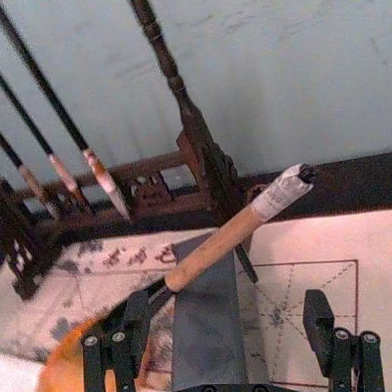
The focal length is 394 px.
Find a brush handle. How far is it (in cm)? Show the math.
Location: (221, 239)
Endpoints: (231, 217), (247, 238)
Apparent size = sqrt((247 - 231)^2 + (238 - 217)^2) = 26 px
Real size: about 1.4 cm
Distance from the camera = focal length * real size / apparent size = 394 * 1.4 / 26 = 21.2 cm
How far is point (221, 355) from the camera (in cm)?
20.7
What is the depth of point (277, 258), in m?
0.333
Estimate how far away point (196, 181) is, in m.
0.333
